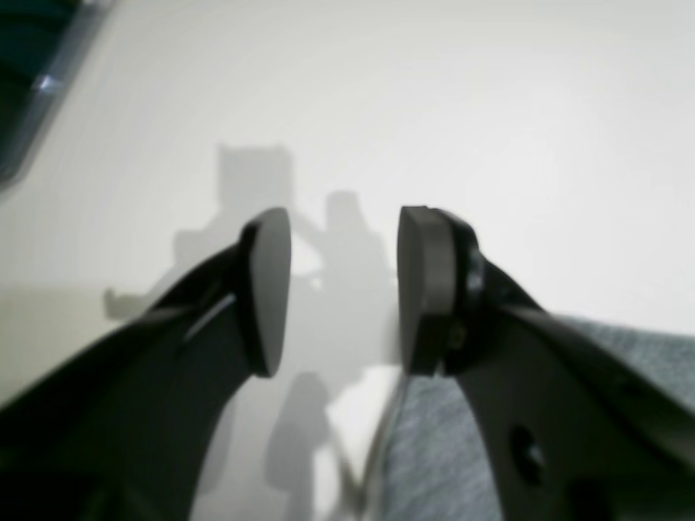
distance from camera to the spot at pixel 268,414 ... 0.190 m
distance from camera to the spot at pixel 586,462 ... 0.054 m
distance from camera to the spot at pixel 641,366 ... 0.175 m
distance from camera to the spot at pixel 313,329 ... 0.197 m
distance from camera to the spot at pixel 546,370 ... 0.064 m
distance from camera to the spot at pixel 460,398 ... 0.180 m
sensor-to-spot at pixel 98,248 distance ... 0.219 m
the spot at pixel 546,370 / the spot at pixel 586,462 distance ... 0.014 m
